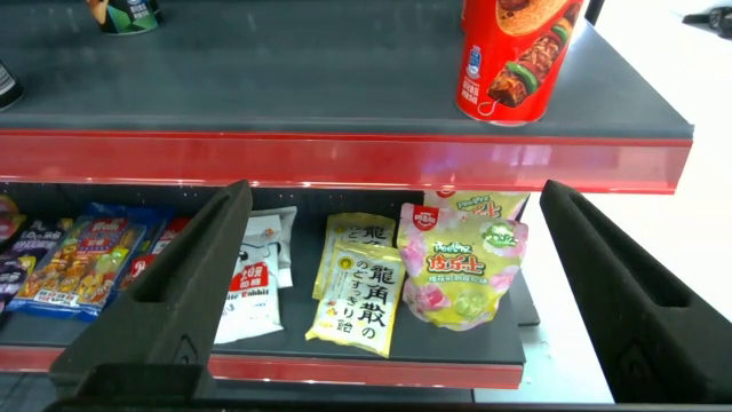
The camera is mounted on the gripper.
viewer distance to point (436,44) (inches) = 14
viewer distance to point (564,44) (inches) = 9
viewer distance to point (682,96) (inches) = 82
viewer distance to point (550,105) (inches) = 11
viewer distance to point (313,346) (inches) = 23
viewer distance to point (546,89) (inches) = 10
